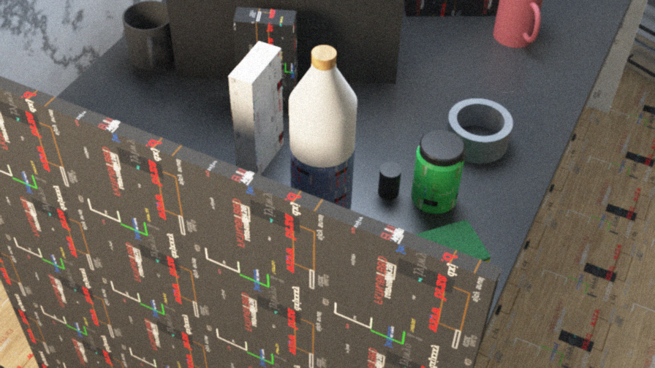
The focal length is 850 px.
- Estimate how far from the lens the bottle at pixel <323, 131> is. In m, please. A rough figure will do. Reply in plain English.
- Approximately 1.1 m.
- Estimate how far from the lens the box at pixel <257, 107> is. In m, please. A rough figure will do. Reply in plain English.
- Approximately 1.2 m.
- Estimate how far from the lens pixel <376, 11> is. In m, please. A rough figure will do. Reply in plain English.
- Approximately 1.4 m.
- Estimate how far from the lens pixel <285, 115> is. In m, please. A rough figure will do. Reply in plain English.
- Approximately 1.4 m.
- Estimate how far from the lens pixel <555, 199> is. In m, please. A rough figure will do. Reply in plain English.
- Approximately 2.3 m.
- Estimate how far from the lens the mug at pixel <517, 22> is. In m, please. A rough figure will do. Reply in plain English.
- Approximately 1.5 m.
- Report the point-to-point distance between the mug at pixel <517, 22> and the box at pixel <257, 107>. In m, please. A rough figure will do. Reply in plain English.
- ~0.6 m
